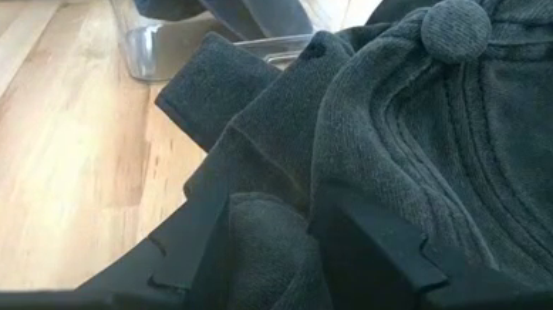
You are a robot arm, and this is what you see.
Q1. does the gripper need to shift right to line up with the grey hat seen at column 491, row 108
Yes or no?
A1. yes

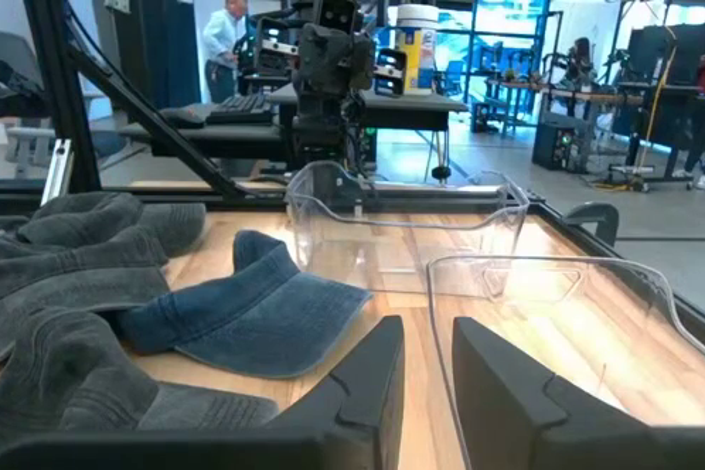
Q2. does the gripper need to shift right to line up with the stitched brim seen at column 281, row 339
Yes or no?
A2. no

